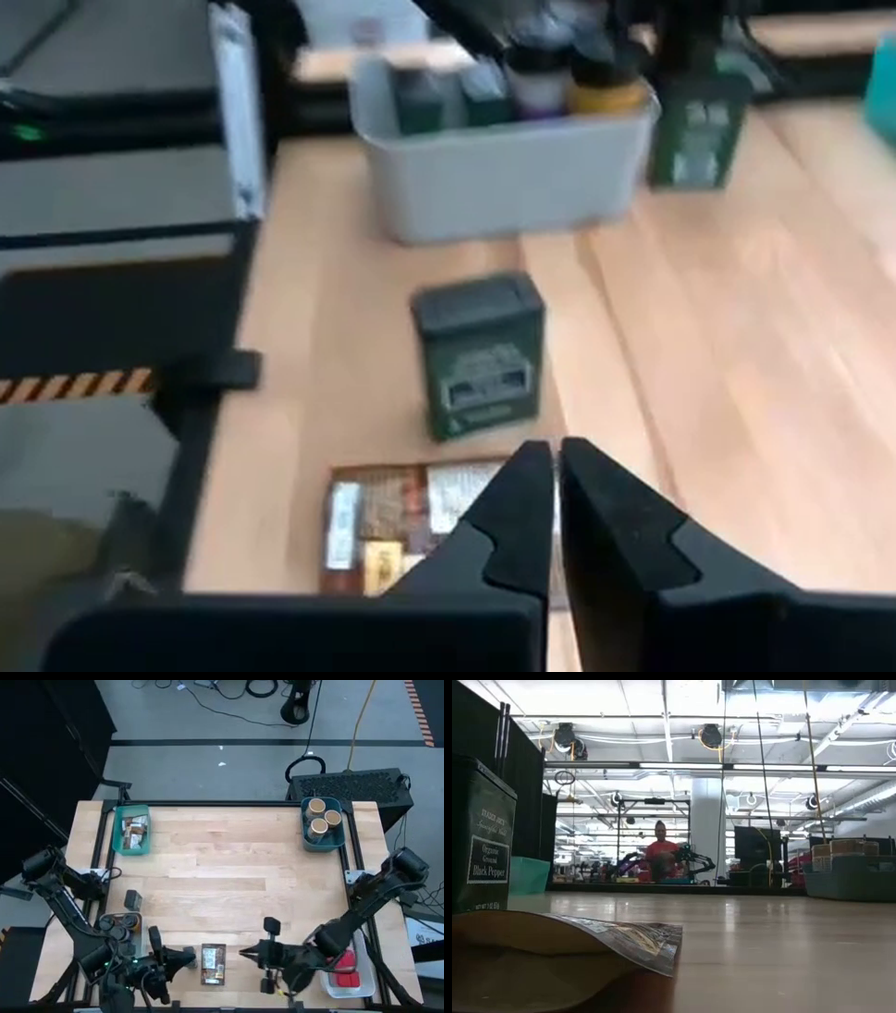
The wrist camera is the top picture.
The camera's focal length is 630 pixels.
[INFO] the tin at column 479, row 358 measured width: 57 millimeters
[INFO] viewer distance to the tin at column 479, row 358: 287 millimeters
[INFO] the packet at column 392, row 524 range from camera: 276 millimeters
